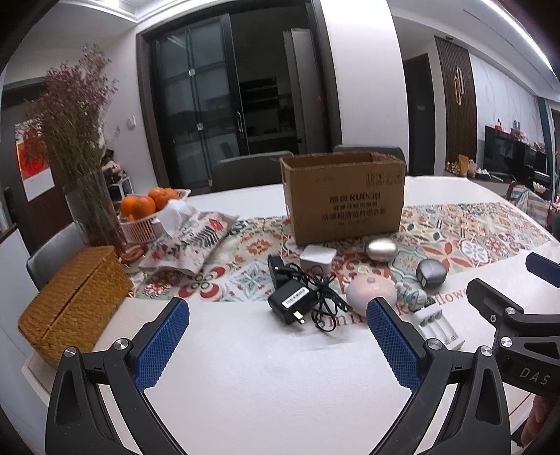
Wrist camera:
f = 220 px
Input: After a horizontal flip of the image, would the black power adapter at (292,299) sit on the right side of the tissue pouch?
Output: no
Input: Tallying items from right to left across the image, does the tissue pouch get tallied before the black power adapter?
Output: no
